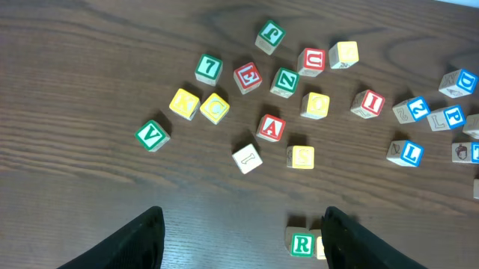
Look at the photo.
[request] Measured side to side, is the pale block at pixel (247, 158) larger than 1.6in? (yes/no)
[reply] no
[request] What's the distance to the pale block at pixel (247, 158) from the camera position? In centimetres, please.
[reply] I'd estimate 32.2cm.
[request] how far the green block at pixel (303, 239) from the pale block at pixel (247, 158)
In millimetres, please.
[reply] roughly 131mm
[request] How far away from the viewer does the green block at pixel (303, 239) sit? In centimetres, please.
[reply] The camera is 32.0cm from the green block at pixel (303, 239).
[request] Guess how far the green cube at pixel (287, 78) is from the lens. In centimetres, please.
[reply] It's 33.7cm away.
